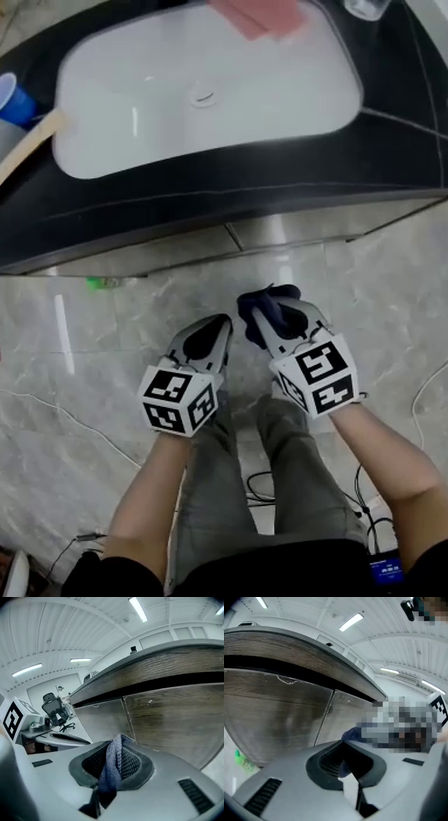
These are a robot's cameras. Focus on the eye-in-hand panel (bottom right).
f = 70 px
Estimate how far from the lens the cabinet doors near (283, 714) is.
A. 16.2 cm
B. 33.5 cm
A. 16.2 cm
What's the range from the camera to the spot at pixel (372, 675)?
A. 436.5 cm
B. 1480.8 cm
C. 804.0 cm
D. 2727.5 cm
A. 436.5 cm
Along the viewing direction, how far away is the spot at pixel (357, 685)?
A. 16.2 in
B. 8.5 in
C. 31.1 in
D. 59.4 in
B. 8.5 in
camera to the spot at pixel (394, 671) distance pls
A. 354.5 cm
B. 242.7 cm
B. 242.7 cm
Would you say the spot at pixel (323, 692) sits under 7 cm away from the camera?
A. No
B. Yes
A. No
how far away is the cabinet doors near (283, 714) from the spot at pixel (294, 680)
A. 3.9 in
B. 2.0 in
A. 3.9 in
